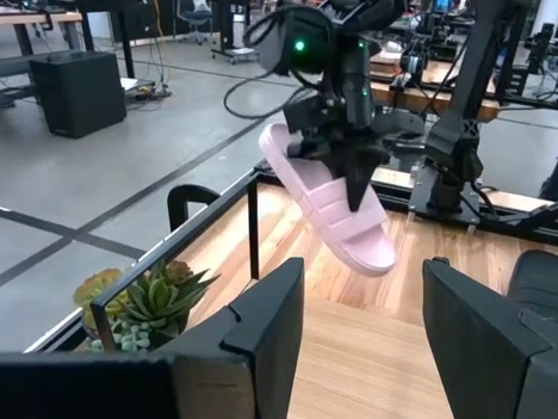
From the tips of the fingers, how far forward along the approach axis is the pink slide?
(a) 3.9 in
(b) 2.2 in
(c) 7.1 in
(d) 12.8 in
(d) 12.8 in
